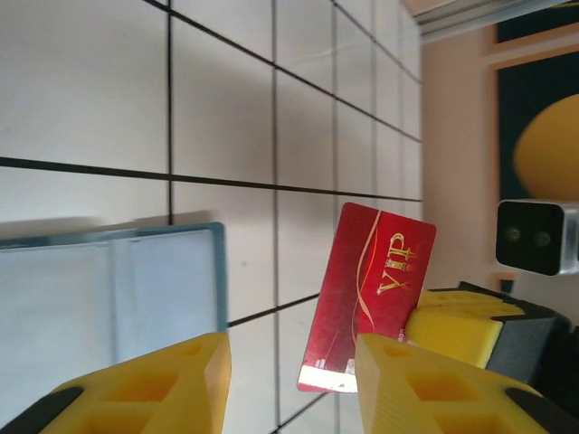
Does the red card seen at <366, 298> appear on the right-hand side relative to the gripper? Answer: Yes
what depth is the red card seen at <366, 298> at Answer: 6.3 inches
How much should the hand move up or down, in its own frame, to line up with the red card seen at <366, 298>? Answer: Down by 1.2 inches
